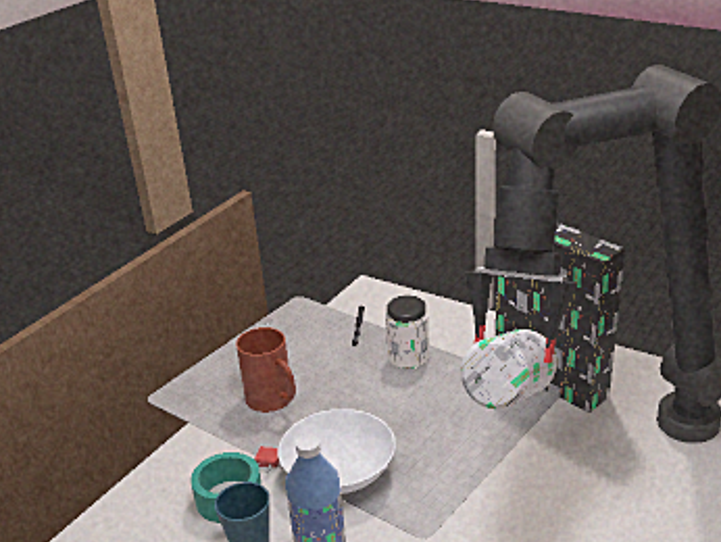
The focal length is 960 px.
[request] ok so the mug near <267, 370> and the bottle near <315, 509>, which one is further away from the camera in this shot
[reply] The mug.
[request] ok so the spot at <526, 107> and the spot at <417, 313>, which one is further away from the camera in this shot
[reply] The spot at <417, 313>.
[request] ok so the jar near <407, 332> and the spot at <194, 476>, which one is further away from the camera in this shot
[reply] The jar near <407, 332>.
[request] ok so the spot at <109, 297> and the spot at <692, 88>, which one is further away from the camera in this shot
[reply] The spot at <109, 297>.
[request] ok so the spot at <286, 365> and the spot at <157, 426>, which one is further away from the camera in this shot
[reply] The spot at <157, 426>.
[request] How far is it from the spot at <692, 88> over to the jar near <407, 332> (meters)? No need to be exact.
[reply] Roughly 0.7m.
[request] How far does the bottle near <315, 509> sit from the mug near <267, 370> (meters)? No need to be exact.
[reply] Roughly 0.4m.
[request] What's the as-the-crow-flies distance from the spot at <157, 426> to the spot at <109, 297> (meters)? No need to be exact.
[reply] Roughly 0.3m.
